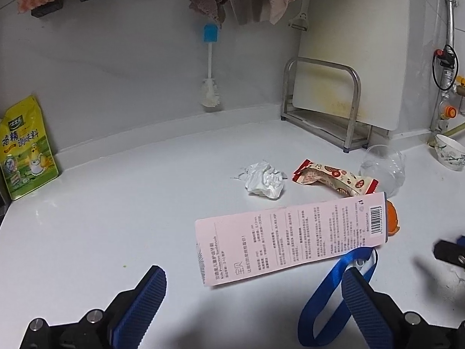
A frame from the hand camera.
Which image half, right or left, should the arm drop a lid in so it shares a side with the snack wrapper?
a) left b) right
b

If a hook dragged the snack wrapper horizontally until it lined up with the picture's centre, would it move left or right?
a) left b) right
a

Judging sizes from this photo as if everything were the same distance away, would you overestimate or underestimate the size of the printed card @ (x=290, y=240) relative to the snack wrapper?
a) overestimate b) underestimate
a

Would the snack wrapper need a longer hook than the printed card @ (x=290, y=240) to pull it in to the camera?
a) no b) yes
b

